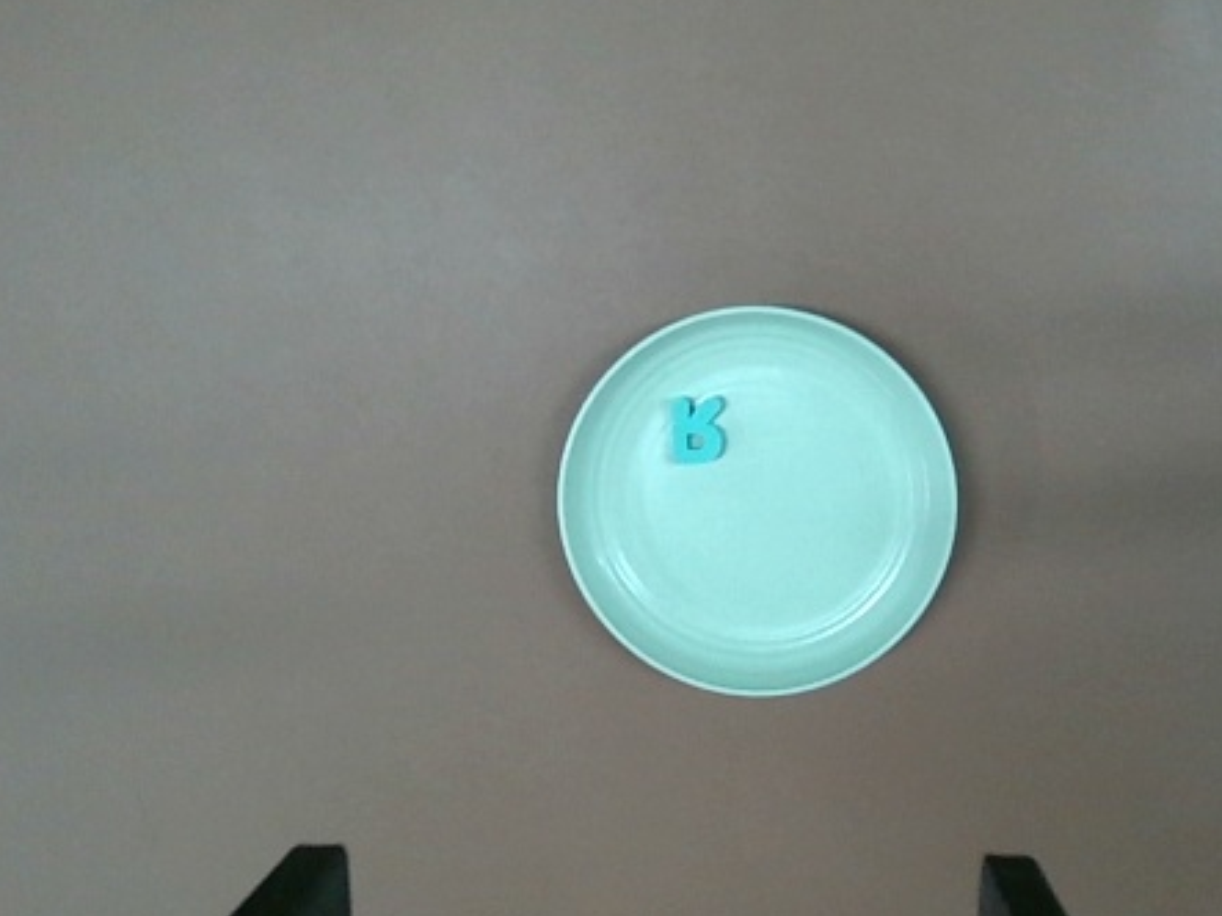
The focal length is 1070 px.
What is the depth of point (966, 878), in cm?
60.1
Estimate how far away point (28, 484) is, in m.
0.585
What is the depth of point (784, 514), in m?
0.558
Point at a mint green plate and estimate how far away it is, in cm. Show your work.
Location: (759, 533)
Edges: (558, 500), (955, 500)
Size in the image = 955 - 558 = 397 px
Physical size: about 20.1 cm
Depth = focal length * physical size / size in the image = 1070 * 20.1 / 397 = 54.2 cm
